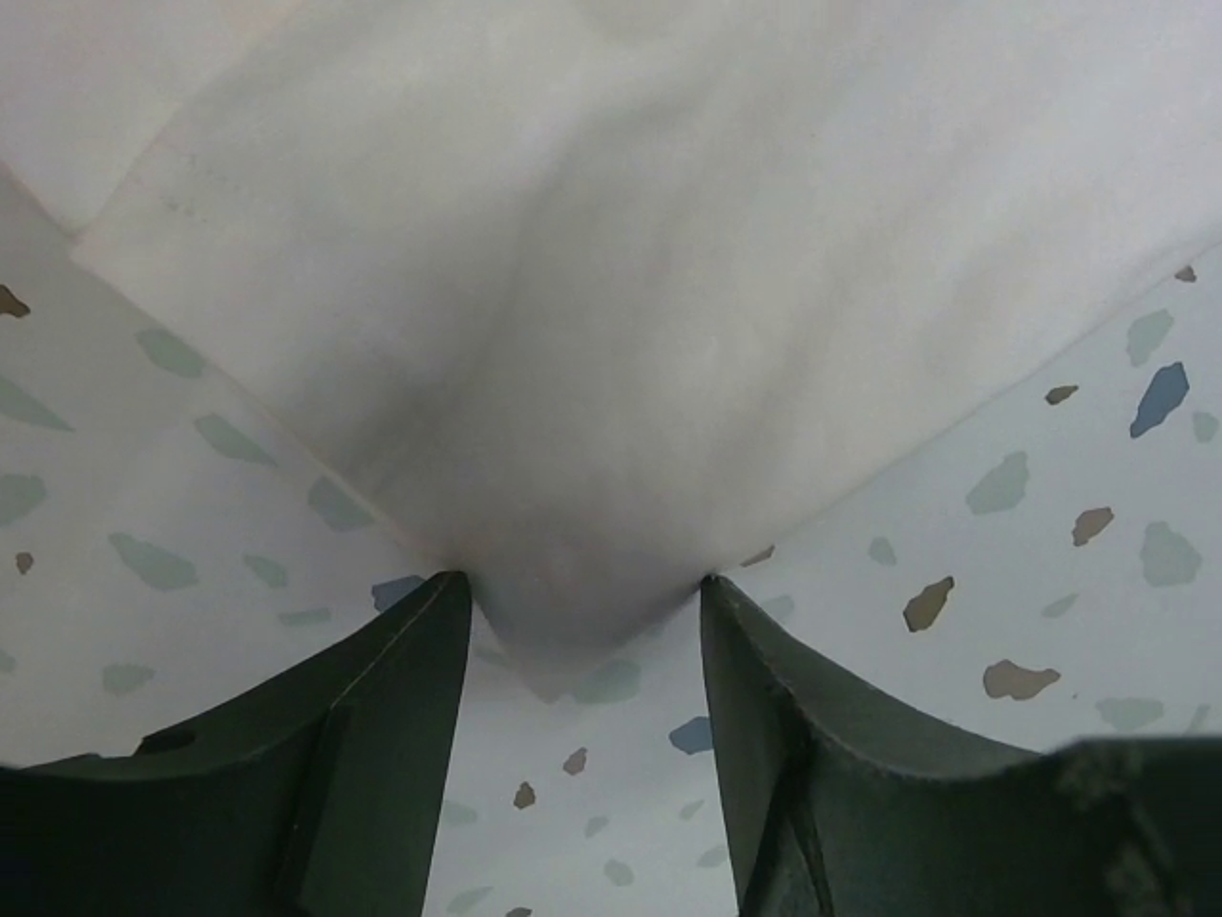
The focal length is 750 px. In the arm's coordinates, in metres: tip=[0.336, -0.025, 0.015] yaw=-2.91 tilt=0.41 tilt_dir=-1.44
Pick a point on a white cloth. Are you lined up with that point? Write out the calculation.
White cloth: at (604, 281)
Where the gripper would land: (582, 576)
Error right in the image ≈ 0.004 m
Error up in the image ≈ 0.060 m
Image right, in the arm's axes = (cos(yaw), sin(yaw)) = (cos(-2.91), sin(-2.91)) = (-0.973, -0.230)
Image up, in the arm's axes = (-sin(yaw), cos(yaw)) = (0.230, -0.973)
Move = error right * image right + error up * image up = 0.004 * (-0.973, -0.230) + 0.060 * (0.230, -0.973) = (0.010, -0.059) m
Goal = tip + move = (0.336, -0.025) + (0.010, -0.059) = (0.346, -0.084) m
Distance to move = sqrt(0.010^2 + (-0.059)^2) = 0.060 m
Lined up (within 0.02 m)? 0.060 >= 0.02, so no
